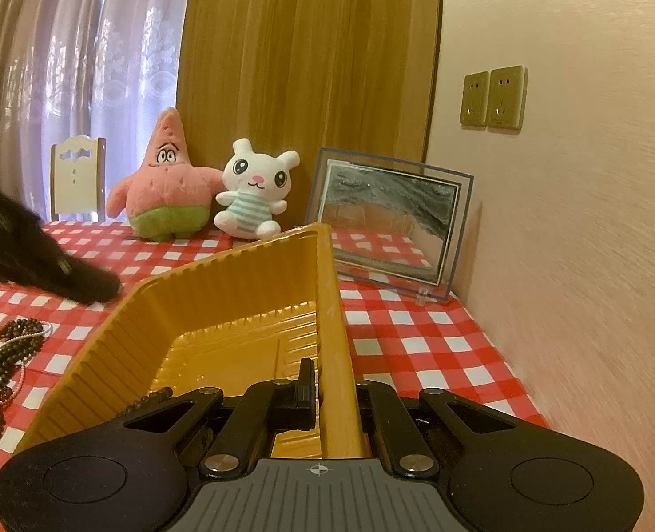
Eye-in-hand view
Distance of the surface at (277, 140) relative to the surface at (398, 134)? Roughly is fine.
=> Around 9 inches.
How far into the scene is the surface at (180, 300), counting from the camera? Roughly is fine.
=> 11 inches, roughly.
What's the camera depth reading for the surface at (559, 220)? Roughly is fine.
=> 10 inches or so.
Can you measure the surface at (446, 104) to the surface at (303, 212)? Roughly is fine.
=> Roughly 13 inches.
How far away does the surface at (303, 212) sit from the point where this was shot? Roughly is fine.
=> I'd estimate 25 inches.
Which is the more distant of the surface at (535, 150) and the surface at (398, 134)?
=> The surface at (398, 134) is farther.
Where along the depth axis is the surface at (446, 104), counting from the camera? Roughly is fine.
=> 20 inches from the camera.
What distance separates the surface at (535, 150) from the surface at (559, 220)? Roughly is fine.
=> Straight line: 3 inches.
